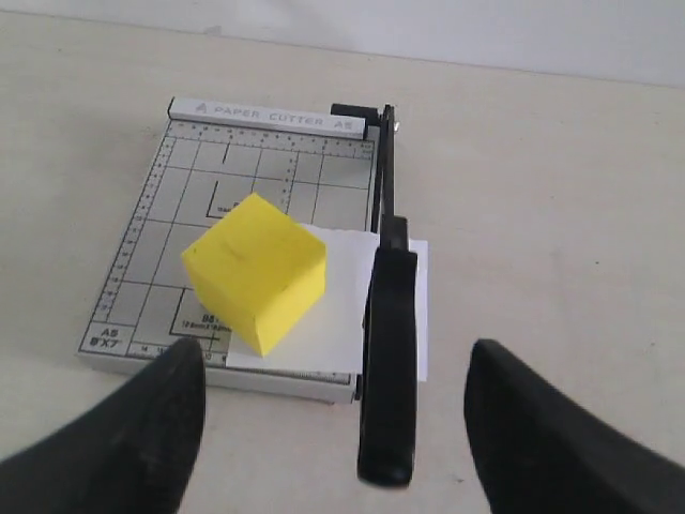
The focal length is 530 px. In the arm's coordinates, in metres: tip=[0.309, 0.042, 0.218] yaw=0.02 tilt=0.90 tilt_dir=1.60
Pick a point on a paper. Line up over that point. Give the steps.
Paper: at (324, 343)
Spot straight below the gripper: (332, 494)
Gap right in the image ≈ -0.006 m
Gap up in the image ≈ 0.082 m
Image right, in the arm's axes = (cos(yaw), sin(yaw)) = (cos(0.02), sin(0.02)) = (1.000, 0.020)
Image up, in the arm's axes = (-sin(yaw), cos(yaw)) = (-0.020, 1.000)
Move = gap right * image right + gap up * image up = -0.006 * (1.000, 0.020) + 0.082 * (-0.020, 1.000) = (-0.008, 0.082) m
New position = tip + move = (0.309, 0.042) + (-0.008, 0.082) = (0.301, 0.124) m
Distance to move = sqrt((-0.008)^2 + 0.082^2) = 0.082 m
Lined up to begin with (within 0.02 m)? 0.082 >= 0.02, so no
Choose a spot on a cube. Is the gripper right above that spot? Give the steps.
Cube: at (255, 268)
Spot straight below the gripper: (332, 494)
Gap right in the image ≈ -0.046 m
Gap up in the image ≈ 0.106 m
Image right, in the arm's axes = (cos(yaw), sin(yaw)) = (cos(0.02), sin(0.02)) = (1.000, 0.020)
Image up, in the arm's axes = (-sin(yaw), cos(yaw)) = (-0.020, 1.000)
Move = gap right * image right + gap up * image up = -0.046 * (1.000, 0.020) + 0.106 * (-0.020, 1.000) = (-0.048, 0.105) m
New position = tip + move = (0.309, 0.042) + (-0.048, 0.105) = (0.261, 0.147) m
Distance to move = sqrt((-0.048)^2 + 0.105^2) = 0.115 m
Lined up (within 0.02 m)? 0.115 >= 0.02, so no
